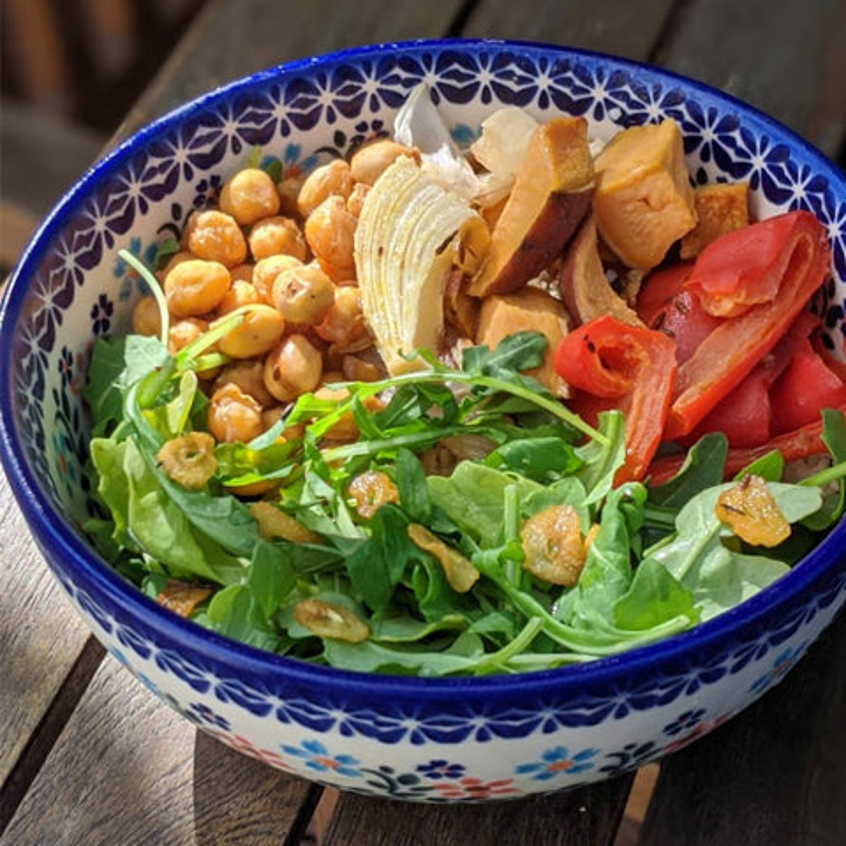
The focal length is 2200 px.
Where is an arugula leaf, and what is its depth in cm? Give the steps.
Location: (721, 559)
Edges: (677, 580), (818, 492)
Size in pixels = √((818 - 677)² + (580 - 492)²) = 166 px
True size ≈ 3.0 cm
Depth = focal length × true size / size in pixels = 2200 × 3.0 / 166 = 39.8 cm
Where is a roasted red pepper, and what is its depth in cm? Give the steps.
Location: (760, 319)
Edges: (668, 439), (804, 212)
Size in pixels = √((804 - 668)² + (439 - 212)²) = 265 px
True size ≈ 5.3 cm
Depth = focal length × true size / size in pixels = 2200 × 5.3 / 265 = 44.0 cm
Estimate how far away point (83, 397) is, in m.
0.45
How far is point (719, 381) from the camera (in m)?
0.43
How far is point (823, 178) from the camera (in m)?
0.45
